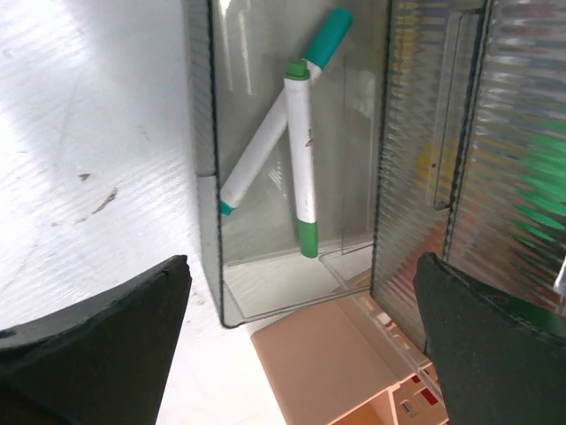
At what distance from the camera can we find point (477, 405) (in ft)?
0.304

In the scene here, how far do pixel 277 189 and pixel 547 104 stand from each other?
15.7 cm

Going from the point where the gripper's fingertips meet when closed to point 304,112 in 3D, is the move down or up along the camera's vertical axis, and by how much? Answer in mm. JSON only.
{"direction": "up", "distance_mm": 69}

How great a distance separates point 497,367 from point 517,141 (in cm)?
6.4

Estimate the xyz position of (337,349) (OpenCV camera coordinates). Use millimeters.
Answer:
(36, 91, 251)

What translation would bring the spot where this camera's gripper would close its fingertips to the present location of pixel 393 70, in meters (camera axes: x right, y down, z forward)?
(0.039, -0.079, 0.010)

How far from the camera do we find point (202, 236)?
0.743 feet

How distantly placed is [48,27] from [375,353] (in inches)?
9.50

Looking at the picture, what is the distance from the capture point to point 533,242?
4.24 inches

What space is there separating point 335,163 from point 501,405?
0.177 meters

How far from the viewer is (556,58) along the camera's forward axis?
0.091m

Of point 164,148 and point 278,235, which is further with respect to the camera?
point 278,235

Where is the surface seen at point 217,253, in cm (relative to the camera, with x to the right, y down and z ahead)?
(-3.0, 1.9, 18.0)

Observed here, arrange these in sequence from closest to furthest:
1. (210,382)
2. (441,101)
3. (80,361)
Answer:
(80,361), (441,101), (210,382)

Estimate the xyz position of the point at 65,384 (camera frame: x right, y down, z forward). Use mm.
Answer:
(-41, 32, 73)

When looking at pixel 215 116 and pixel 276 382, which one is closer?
pixel 215 116

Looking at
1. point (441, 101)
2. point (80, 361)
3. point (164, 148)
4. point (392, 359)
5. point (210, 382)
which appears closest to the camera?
point (80, 361)

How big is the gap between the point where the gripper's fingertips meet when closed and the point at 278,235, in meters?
0.102

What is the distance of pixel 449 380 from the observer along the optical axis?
0.110 m

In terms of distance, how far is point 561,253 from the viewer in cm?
9.8

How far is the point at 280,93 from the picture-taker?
201 millimetres

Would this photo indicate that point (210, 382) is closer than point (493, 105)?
No

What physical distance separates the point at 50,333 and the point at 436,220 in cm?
13.5

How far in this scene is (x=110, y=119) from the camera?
0.188 m

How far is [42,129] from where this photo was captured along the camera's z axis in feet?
0.588

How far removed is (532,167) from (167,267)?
4.51 inches

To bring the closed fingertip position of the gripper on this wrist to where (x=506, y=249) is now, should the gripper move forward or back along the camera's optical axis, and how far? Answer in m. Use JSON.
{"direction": "back", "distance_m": 0.029}
